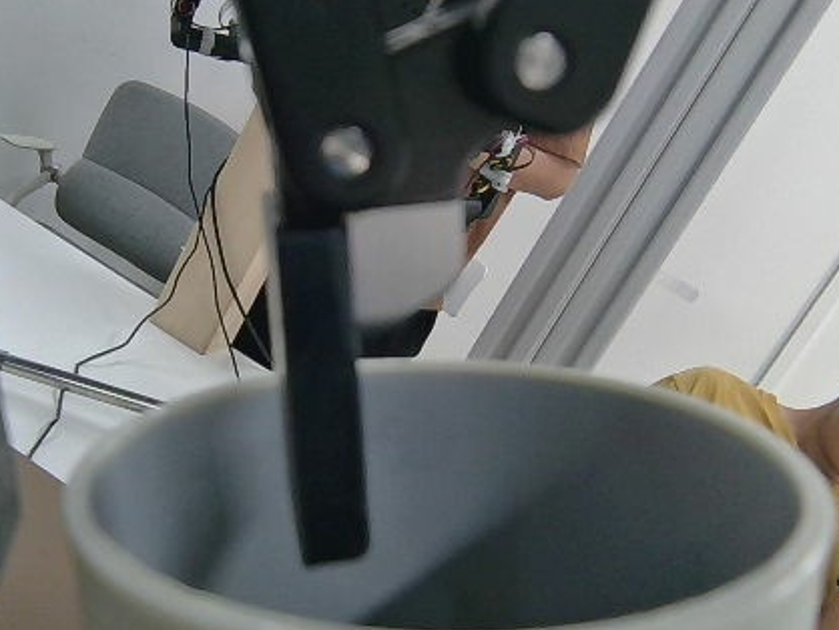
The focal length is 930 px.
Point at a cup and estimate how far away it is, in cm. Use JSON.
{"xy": [583, 598], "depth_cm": 15.3}
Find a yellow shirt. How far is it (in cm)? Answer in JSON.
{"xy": [755, 402], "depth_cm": 151.7}
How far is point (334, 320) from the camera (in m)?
0.10
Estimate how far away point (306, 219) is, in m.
0.09
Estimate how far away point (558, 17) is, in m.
0.09
